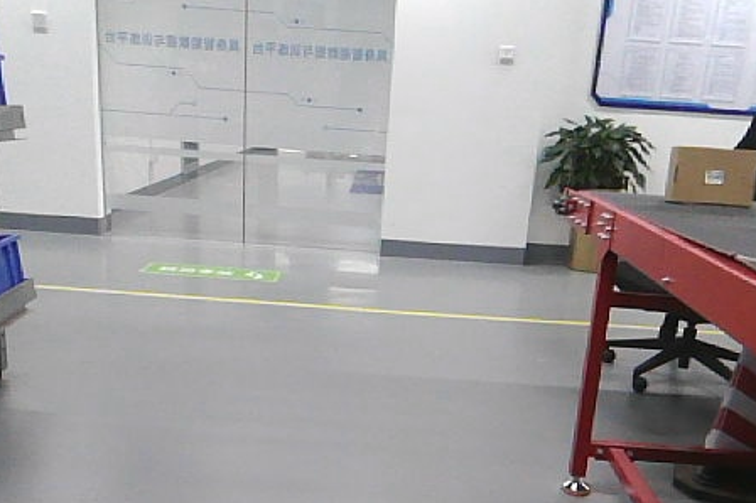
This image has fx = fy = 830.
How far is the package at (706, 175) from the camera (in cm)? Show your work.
Physical size ≈ 23.7 cm
Opposite edges: (668, 172), (754, 179)
Size in pixels = √((754 − 668)² + (179 − 172)²) = 86 px
Depth = focal length × physical size ÷ size in pixels = 830 × 23.7 ÷ 86 = 228.7 cm
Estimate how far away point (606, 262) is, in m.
2.099
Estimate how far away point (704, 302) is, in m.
1.474
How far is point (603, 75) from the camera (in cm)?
527.3
